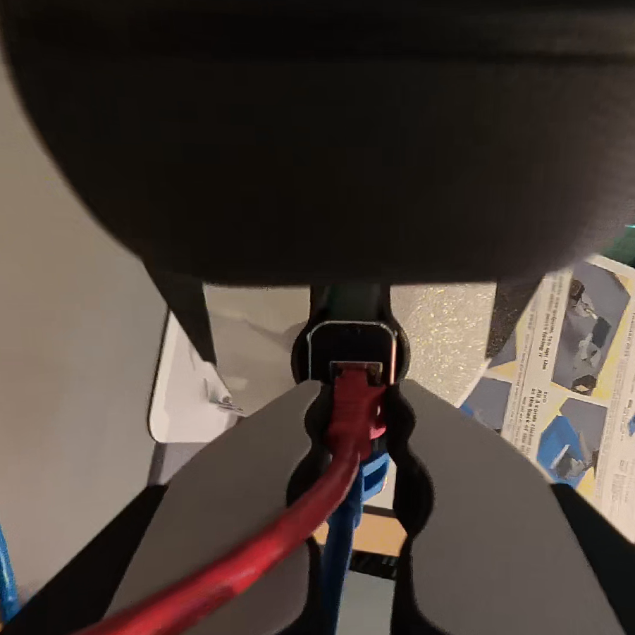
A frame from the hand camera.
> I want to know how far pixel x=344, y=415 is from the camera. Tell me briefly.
0.123m or so.
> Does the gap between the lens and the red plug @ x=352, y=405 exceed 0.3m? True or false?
false
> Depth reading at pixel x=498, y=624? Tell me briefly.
Maybe 0.063m.
